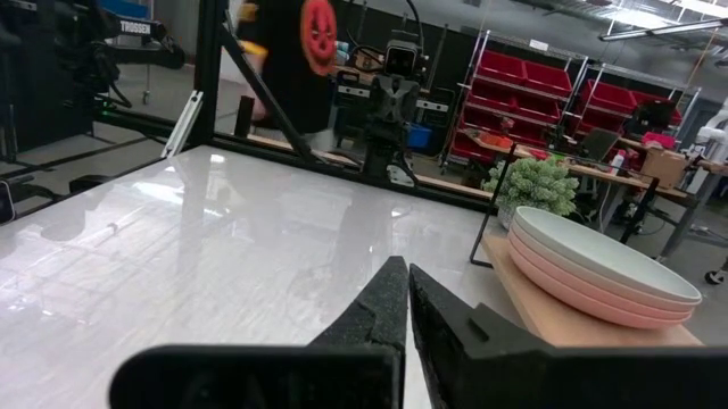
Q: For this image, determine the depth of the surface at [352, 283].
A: It's 40.7 centimetres away.
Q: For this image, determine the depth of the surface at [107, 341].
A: It's 26.3 centimetres away.
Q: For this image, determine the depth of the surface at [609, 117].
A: It's 392.2 centimetres away.
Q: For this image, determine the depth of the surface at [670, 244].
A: It's 298.8 centimetres away.
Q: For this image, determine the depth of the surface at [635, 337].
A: It's 35.2 centimetres away.
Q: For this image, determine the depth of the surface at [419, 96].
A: It's 55.5 centimetres away.
